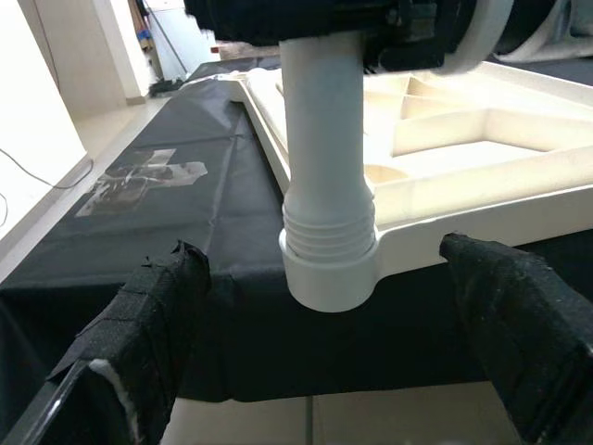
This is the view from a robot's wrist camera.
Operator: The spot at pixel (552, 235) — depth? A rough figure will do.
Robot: Around 22 centimetres.
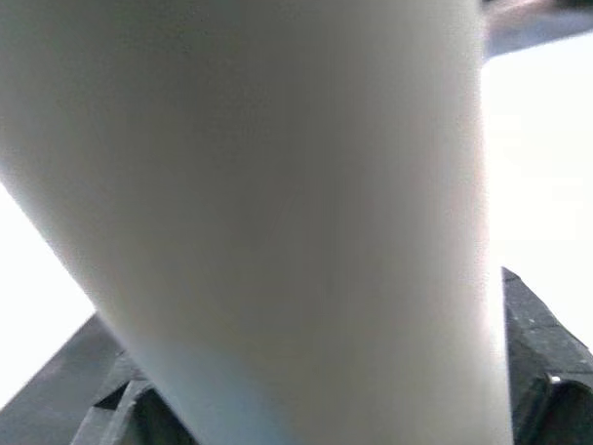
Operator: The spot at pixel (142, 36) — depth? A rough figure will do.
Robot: Around 4 centimetres.
